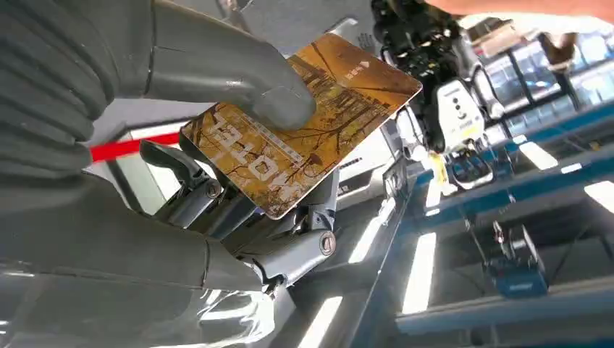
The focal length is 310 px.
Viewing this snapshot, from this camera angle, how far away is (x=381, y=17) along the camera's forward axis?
1945 mm

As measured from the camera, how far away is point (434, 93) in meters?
1.84

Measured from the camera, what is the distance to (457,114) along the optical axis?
6.013 ft

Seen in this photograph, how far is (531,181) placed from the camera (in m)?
3.87

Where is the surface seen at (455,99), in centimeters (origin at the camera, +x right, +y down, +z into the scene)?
(86.2, -44.8, 182.2)

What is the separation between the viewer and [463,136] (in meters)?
1.85

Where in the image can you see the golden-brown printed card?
[326, 134]

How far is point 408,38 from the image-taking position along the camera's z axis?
6.202 ft

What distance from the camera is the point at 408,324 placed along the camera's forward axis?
8.064 ft

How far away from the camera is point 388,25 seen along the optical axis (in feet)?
6.22
